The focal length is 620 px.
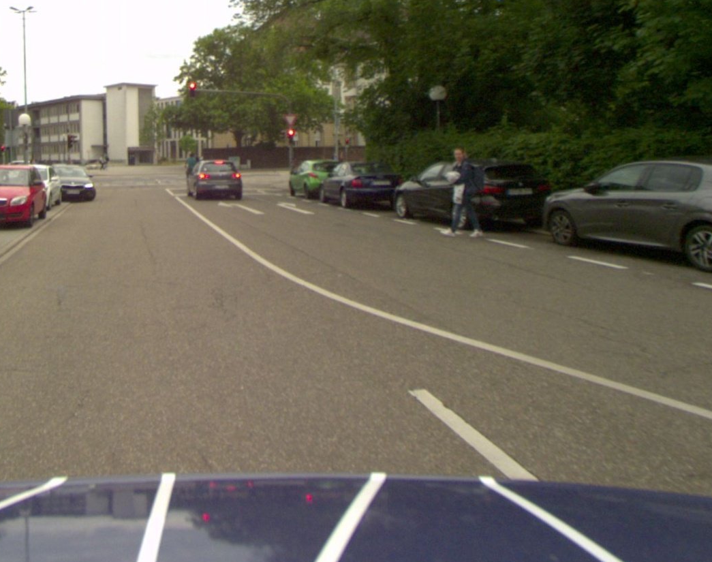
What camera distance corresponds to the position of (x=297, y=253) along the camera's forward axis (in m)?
10.7

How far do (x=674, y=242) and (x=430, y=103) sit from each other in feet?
51.7

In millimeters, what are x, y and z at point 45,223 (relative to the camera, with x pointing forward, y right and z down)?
(15146, -8179, -1313)

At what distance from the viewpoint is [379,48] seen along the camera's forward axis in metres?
27.2

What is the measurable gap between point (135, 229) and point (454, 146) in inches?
421

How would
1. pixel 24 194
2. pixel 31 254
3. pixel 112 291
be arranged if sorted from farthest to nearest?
pixel 24 194 → pixel 31 254 → pixel 112 291

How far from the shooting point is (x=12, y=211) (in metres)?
12.4

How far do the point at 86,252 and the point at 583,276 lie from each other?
25.5ft

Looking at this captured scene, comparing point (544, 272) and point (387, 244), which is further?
point (387, 244)

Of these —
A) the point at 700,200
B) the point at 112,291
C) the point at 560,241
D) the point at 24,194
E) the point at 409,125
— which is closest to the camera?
the point at 112,291

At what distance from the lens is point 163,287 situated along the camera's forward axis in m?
7.84

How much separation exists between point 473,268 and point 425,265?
2.16 feet

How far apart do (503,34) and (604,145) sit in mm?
7443

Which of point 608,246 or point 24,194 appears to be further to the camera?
point 24,194

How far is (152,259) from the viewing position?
9.96 m

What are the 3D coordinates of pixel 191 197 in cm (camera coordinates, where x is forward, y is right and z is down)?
(2371, -638, -310)

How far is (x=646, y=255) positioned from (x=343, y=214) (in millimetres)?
8765

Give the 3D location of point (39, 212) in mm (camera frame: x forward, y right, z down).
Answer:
(14202, -7849, -1537)

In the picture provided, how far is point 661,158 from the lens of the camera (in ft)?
45.9

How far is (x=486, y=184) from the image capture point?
12383 millimetres

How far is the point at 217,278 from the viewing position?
8.45 meters

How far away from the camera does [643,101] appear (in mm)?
15461

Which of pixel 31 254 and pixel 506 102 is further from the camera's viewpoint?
pixel 506 102
